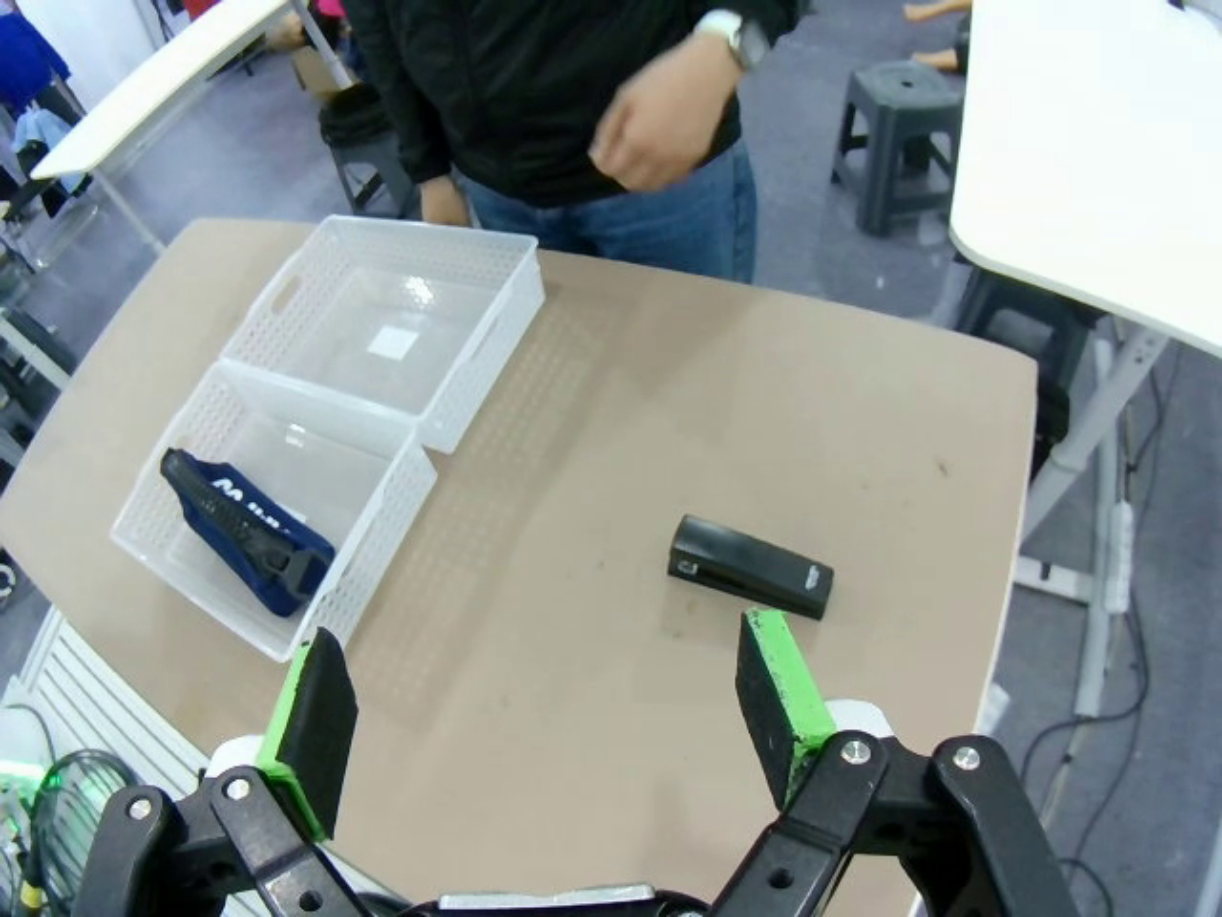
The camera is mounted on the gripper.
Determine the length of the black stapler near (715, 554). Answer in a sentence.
The actual length of the black stapler near (715, 554) is close to 11.3 centimetres.
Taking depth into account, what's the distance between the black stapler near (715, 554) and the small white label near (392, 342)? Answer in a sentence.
The black stapler near (715, 554) and the small white label near (392, 342) are 41.5 centimetres apart.
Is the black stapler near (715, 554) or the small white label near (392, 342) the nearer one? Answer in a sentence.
Of the black stapler near (715, 554) and the small white label near (392, 342), the camera is closer to the black stapler.
